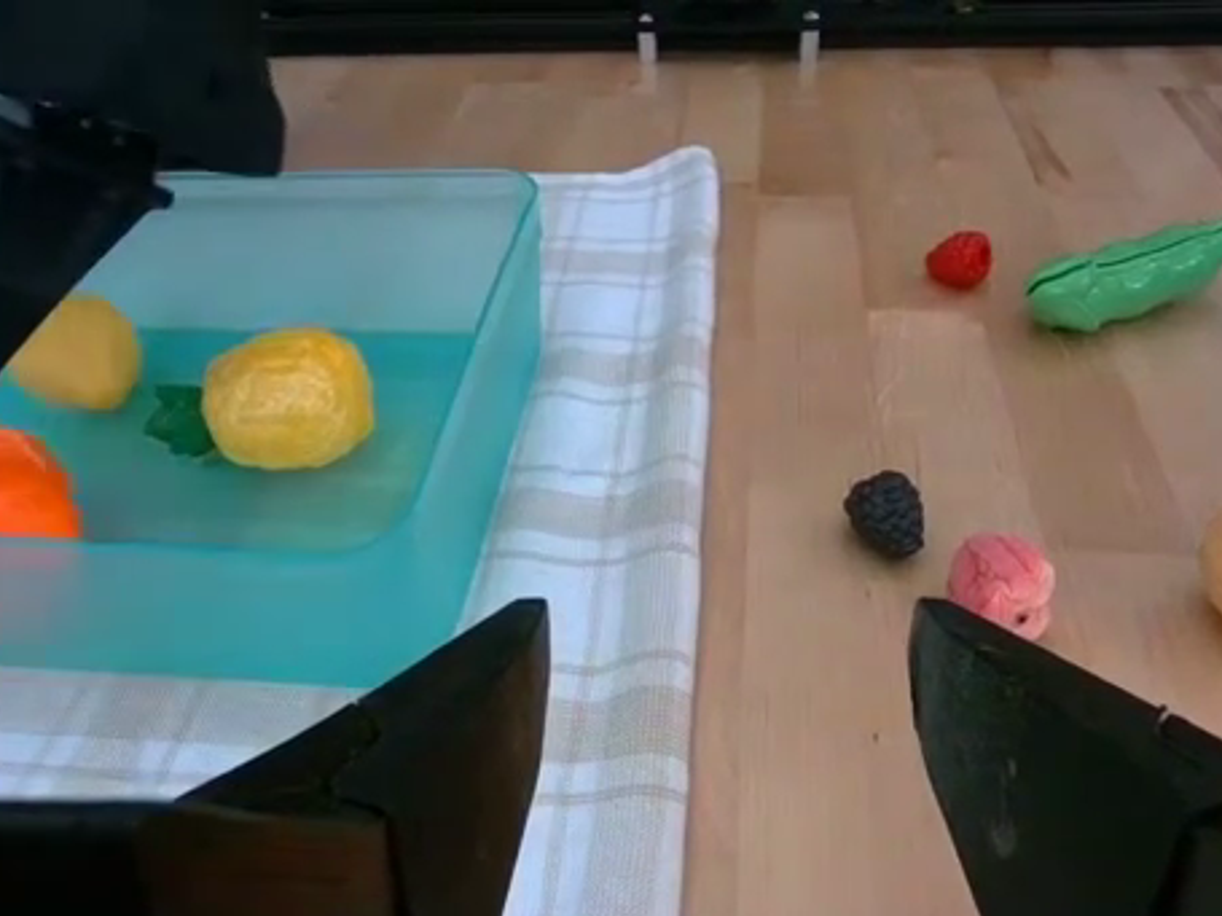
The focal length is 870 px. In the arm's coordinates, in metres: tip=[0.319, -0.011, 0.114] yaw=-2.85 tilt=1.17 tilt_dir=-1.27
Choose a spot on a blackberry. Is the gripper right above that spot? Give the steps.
Blackberry: at (882, 511)
Where the gripper would land: below the picture
Offset right in the picture ~ 0.055 m
Offset up in the picture ~ 0.122 m
Picture right, in the arm's axes = (cos(yaw), sin(yaw)) = (cos(-2.85), sin(-2.85)) = (-0.958, -0.287)
Picture up, in the arm's axes = (-sin(yaw), cos(yaw)) = (0.287, -0.958)
Move = offset right * picture right + offset up * picture up = 0.055 * (-0.958, -0.287) + 0.122 * (0.287, -0.958) = (-0.018, -0.133) m
New position = tip + move = (0.319, -0.011) + (-0.018, -0.133) = (0.301, -0.144) m
Distance to move = sqrt((-0.018)**2 + (-0.133)**2) = 0.134 m
Lined up (within 0.02 m)? 0.134 >= 0.02, so no
